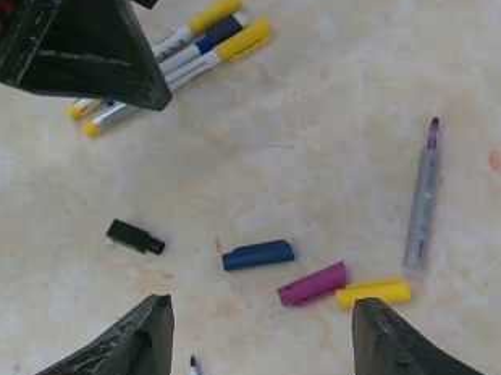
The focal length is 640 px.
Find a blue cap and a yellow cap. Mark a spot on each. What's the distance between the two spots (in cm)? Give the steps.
Blue cap: at (275, 251), depth ≈ 36.9 cm
Yellow cap: at (401, 294), depth ≈ 35.6 cm
Gap in the image plane ≈ 7.5 cm
Depth gap = 36.9 - 35.6 = 1.3 cm
Straight-line distance = sqrt(gap in the image plane^2 + depth gap^2) = sqrt(7.5^2 + 1.3^2) = 7.6 cm
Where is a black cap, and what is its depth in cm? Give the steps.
Location: (122, 233)
Edges: (108, 228), (164, 249)
Size in the image = sqrt((164 - 108)^2 + (249 - 228)^2) = 60 px
Actual size ≈ 3.6 cm
Distance from the camera = focal length * actual size / size in the image = 640 * 3.6 / 60 = 38.4 cm
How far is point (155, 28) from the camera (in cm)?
44.2
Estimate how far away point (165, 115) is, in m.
0.42
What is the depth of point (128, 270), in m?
0.38
